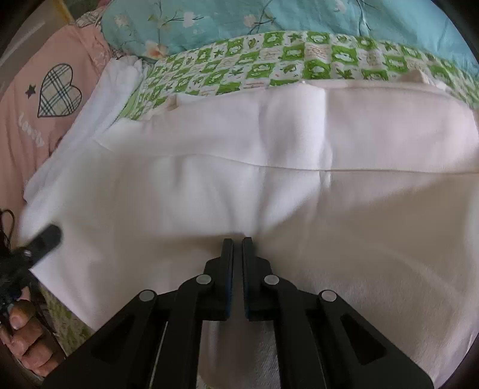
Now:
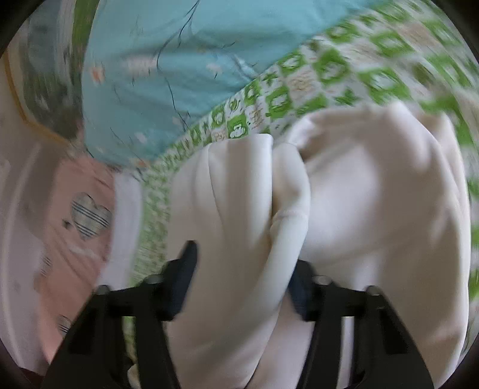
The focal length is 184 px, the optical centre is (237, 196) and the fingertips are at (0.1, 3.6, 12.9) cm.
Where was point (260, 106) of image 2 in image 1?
[376, 55]
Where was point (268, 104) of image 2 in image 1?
[385, 59]
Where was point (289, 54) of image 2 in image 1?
[408, 46]
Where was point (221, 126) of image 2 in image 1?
[321, 44]
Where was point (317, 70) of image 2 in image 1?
[430, 69]
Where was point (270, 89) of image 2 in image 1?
[388, 52]
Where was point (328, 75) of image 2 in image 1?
[438, 77]
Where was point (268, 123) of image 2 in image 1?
[384, 69]
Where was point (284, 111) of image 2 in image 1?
[400, 71]
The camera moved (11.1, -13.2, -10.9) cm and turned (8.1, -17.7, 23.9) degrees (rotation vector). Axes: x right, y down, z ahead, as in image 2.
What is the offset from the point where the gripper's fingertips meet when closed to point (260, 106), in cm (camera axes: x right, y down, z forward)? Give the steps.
In image 1: (376, 55)
Lens distortion: too large to triangulate
Depth by eye ≈ 23.2 cm
Right of the camera ≈ 3.1 cm
Down from the camera ≈ -12.5 cm
Offset = (right, down, depth) - fingertips = (3.1, -12.5, 23.2) - (0.1, 3.6, 12.9) = (3.0, -16.1, 10.3) cm
Between the fingers? no
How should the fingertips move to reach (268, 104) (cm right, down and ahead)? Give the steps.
In image 1: (385, 59)
Lens distortion: too large to triangulate
Depth by eye ≈ 21.9 cm
Right of the camera ≈ 4.1 cm
Down from the camera ≈ -12.1 cm
Offset = (right, down, depth) - fingertips = (4.1, -12.1, 21.9) - (0.1, 3.6, 12.9) = (4.0, -15.7, 9.0) cm
Between the fingers? no
